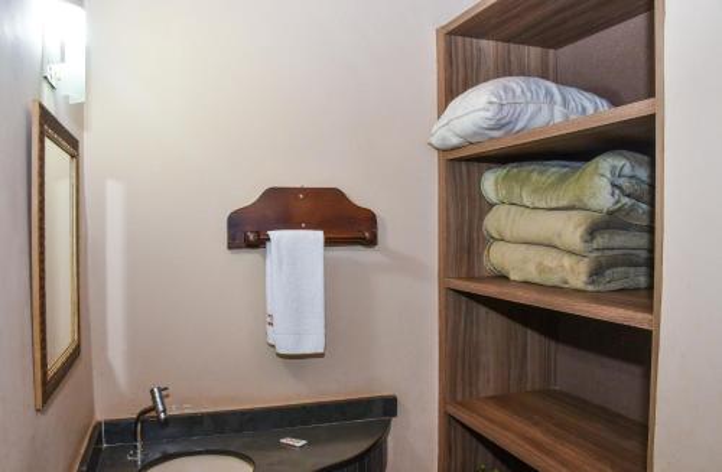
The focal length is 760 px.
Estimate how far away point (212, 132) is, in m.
2.269
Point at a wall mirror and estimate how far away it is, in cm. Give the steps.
Pixel: (52, 254)
Opposite edges: (41, 104), (46, 401)
Apparent size = sqrt((46 - 41)**2 + (401 - 104)**2) = 297 px
Actual size ~ 67.9 cm
Depth = focal length * actual size / apparent size = 760 * 67.9 / 297 = 173.8 cm
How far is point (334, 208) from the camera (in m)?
2.364
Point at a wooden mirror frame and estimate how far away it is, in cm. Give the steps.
Pixel: (36, 237)
Opposite edges: (39, 410), (51, 116)
Apparent size = sqrt((51 - 39)**2 + (410 - 116)**2) = 294 px
Actual size ~ 63.4 cm
Depth = focal length * actual size / apparent size = 760 * 63.4 / 294 = 163.9 cm
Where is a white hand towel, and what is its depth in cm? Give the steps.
Pixel: (295, 292)
Opposite edges: (293, 230), (296, 354)
Apparent size = sqrt((296 - 293)**2 + (354 - 230)**2) = 124 px
Actual size ~ 36.5 cm
Depth = focal length * actual size / apparent size = 760 * 36.5 / 124 = 223.7 cm
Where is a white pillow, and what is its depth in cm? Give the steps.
Pixel: (510, 110)
Opposite edges: (433, 127), (605, 100)
Apparent size = sqrt((605 - 433)**2 + (127 - 100)**2) = 174 px
Actual size ~ 49.0 cm
Depth = focal length * actual size / apparent size = 760 * 49.0 / 174 = 214.0 cm
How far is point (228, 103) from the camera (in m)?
2.281
